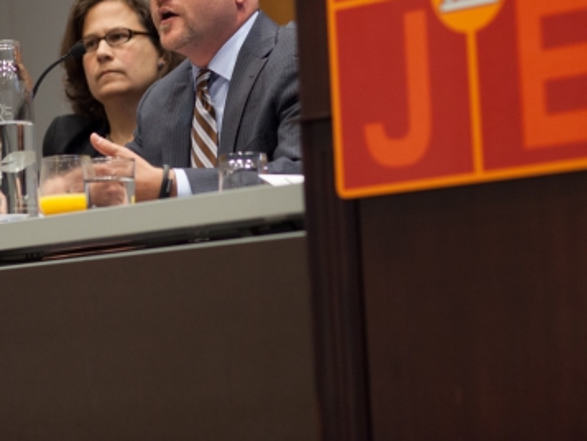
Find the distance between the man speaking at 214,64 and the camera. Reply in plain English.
I'd say 3.56 m.
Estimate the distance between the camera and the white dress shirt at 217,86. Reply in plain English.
The white dress shirt at 217,86 sits about 3.53 m away.
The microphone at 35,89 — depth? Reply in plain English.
Roughly 3.09 m.
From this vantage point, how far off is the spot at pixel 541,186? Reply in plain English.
Looks like 2.11 m.
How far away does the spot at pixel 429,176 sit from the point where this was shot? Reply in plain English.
2.15 m, roughly.
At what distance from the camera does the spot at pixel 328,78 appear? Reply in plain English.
The camera is 2.22 m from the spot at pixel 328,78.
